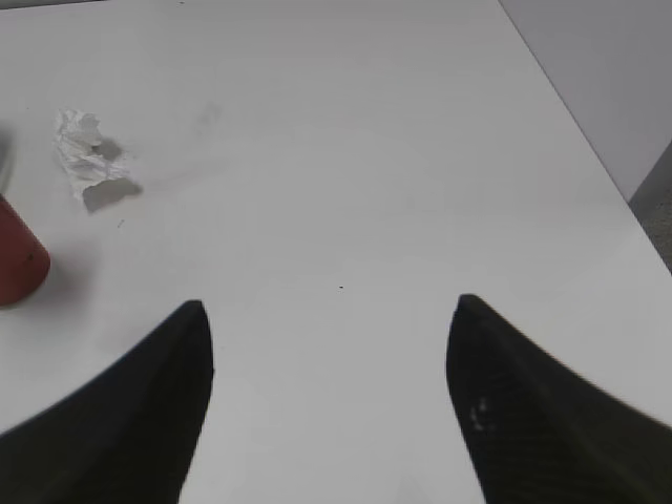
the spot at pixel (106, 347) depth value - 35 cm
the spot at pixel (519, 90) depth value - 50 cm
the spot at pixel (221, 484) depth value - 29 cm
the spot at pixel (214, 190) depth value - 43 cm
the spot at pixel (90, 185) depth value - 42 cm
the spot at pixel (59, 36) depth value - 57 cm
